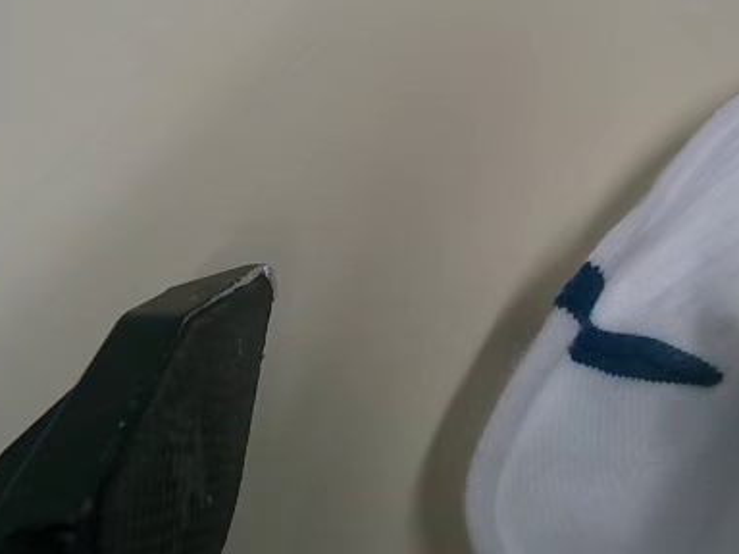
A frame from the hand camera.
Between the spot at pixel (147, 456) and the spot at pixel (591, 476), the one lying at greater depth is the spot at pixel (591, 476).
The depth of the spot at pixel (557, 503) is 0.11 m.
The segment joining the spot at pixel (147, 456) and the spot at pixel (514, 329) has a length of 0.07 m.
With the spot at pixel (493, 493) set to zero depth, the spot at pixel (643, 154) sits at 0.03 m.
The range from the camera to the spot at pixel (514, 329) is 0.12 m.
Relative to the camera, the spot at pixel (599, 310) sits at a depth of 0.12 m.
